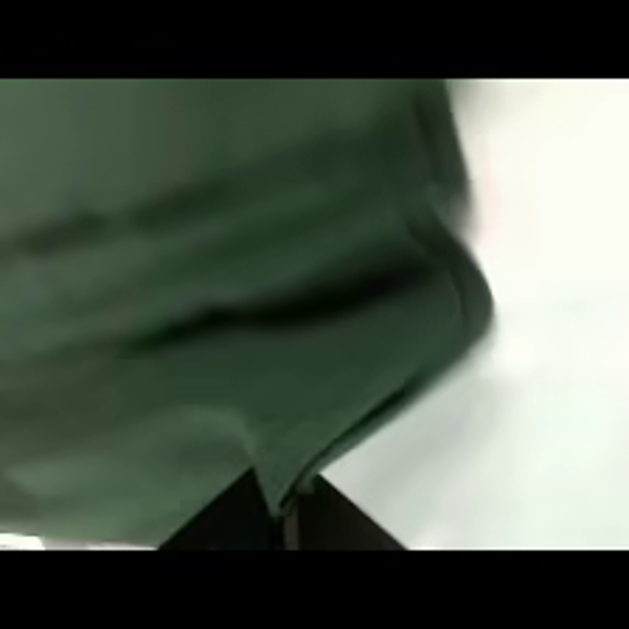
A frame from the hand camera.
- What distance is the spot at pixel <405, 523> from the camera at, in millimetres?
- 258 millimeters
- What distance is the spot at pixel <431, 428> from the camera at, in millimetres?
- 238 millimeters
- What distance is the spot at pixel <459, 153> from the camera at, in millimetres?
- 198 millimeters
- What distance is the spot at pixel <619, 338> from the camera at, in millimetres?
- 192 millimeters
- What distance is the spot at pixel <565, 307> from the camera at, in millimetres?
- 196 millimeters
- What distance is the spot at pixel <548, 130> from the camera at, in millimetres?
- 181 millimeters
